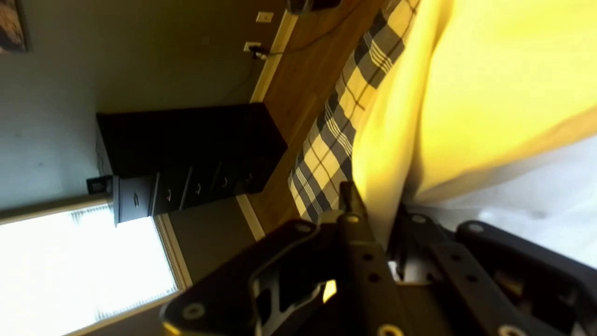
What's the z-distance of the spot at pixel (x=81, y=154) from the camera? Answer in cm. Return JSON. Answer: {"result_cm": 234}
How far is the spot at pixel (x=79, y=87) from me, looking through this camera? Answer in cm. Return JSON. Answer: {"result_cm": 193}
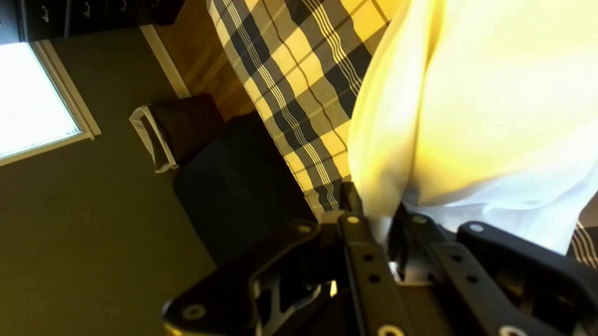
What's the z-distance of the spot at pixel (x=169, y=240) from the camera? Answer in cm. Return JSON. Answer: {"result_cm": 245}
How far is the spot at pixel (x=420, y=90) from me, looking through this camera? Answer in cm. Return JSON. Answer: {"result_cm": 13}
